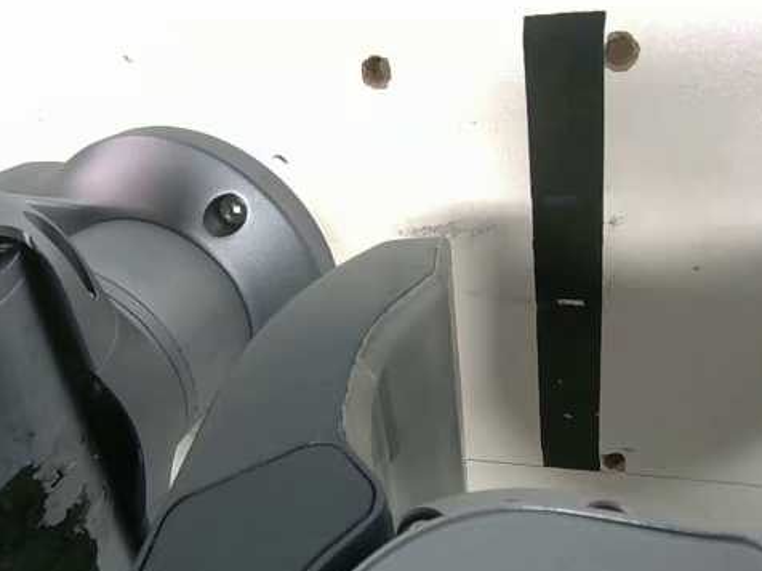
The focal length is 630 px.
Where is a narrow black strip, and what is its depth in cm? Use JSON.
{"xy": [564, 45], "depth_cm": 15.6}
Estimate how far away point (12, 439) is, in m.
0.11
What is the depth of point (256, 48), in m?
0.17
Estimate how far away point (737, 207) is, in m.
0.17
